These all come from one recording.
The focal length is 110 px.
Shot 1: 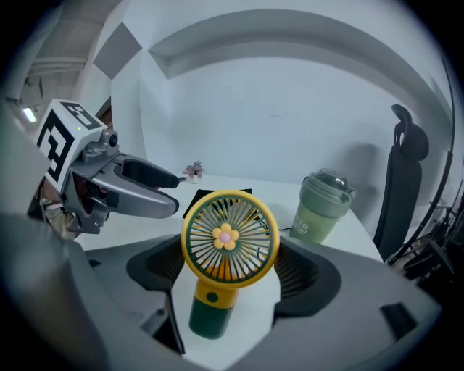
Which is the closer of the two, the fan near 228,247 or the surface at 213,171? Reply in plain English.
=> Measured from the camera, the closer of the fan near 228,247 and the surface at 213,171 is the fan near 228,247.
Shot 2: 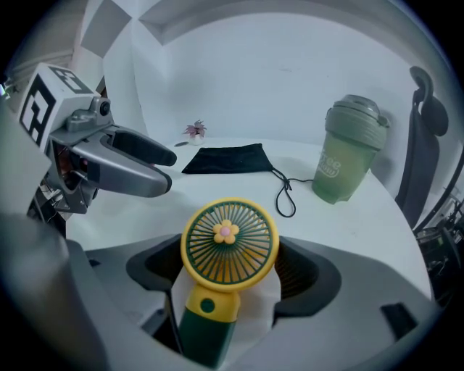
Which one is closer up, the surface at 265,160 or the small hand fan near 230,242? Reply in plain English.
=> Depth-wise, of the surface at 265,160 and the small hand fan near 230,242, the nearer is the small hand fan near 230,242.
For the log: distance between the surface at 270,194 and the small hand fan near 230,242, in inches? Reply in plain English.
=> In the real scene, the surface at 270,194 and the small hand fan near 230,242 are separated by 4.3 inches, point to point.
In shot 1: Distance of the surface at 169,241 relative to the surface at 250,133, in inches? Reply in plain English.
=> The 3D distance between the surface at 250,133 and the surface at 169,241 comes to 19.9 inches.
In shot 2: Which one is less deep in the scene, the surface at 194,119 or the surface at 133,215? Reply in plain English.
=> Between the surface at 194,119 and the surface at 133,215, the one that comes first in depth is the surface at 133,215.
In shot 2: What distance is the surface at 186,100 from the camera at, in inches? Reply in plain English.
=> The surface at 186,100 lies at roughly 18.1 inches from the camera.
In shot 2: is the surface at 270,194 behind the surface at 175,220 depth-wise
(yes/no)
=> Yes
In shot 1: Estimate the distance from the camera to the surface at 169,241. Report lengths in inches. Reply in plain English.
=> The surface at 169,241 is at a depth of 2.5 inches.
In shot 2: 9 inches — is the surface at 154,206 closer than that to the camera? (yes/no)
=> Yes
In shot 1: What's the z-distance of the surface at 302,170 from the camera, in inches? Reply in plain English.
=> The surface at 302,170 is at a depth of 18.7 inches.
